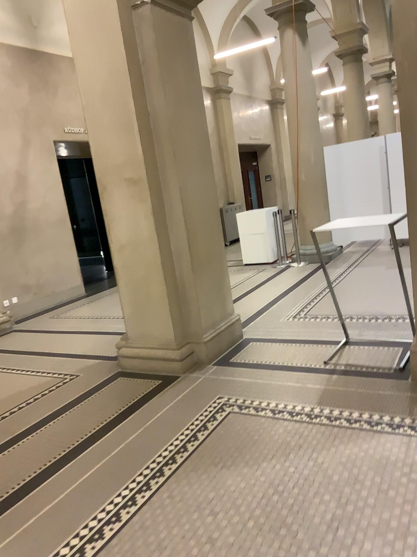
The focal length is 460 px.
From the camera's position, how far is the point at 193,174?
4.07 m

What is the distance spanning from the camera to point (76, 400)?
380cm

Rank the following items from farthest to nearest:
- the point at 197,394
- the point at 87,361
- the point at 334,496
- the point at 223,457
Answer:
1. the point at 87,361
2. the point at 197,394
3. the point at 223,457
4. the point at 334,496

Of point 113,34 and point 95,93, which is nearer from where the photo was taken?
point 113,34

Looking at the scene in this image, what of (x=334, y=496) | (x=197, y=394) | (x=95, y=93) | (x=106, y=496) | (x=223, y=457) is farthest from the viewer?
(x=95, y=93)

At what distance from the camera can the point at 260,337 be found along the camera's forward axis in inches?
184

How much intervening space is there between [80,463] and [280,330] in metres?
2.51

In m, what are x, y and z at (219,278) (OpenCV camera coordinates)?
(0.11, 0.06, 4.43)

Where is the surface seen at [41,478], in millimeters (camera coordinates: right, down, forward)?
(-990, 1226, 2766)

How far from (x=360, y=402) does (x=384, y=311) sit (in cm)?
199

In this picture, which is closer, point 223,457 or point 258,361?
point 223,457

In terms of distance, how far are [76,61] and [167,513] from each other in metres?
3.53

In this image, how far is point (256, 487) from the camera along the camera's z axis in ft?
7.83

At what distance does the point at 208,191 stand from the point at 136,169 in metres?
0.73

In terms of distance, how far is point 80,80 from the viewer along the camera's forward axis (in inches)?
157

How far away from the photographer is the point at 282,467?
252 centimetres

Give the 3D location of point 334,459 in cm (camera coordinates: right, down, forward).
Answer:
(69, 101, 253)

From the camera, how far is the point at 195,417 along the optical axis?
10.6ft

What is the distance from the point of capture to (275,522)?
2.12 metres

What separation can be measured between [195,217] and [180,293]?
0.69 m

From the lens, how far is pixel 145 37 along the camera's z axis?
3697mm

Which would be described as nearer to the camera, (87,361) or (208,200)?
(208,200)

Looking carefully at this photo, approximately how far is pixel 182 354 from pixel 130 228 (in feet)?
3.93
